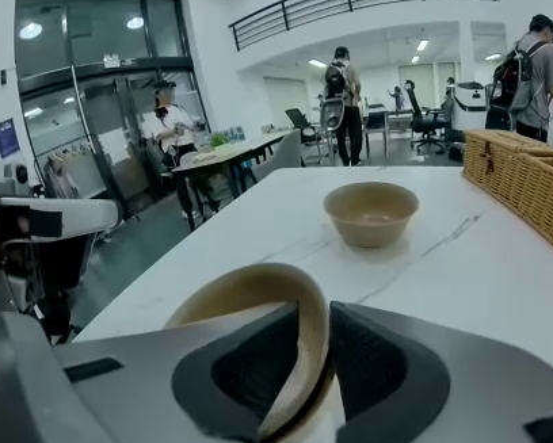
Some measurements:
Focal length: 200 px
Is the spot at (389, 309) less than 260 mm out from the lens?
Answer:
Yes.
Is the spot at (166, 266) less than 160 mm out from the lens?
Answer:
No.
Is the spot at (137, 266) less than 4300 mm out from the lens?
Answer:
Yes.
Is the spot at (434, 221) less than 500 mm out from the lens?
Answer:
Yes.
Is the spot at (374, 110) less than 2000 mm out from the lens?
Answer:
No.
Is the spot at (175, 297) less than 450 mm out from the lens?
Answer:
Yes.
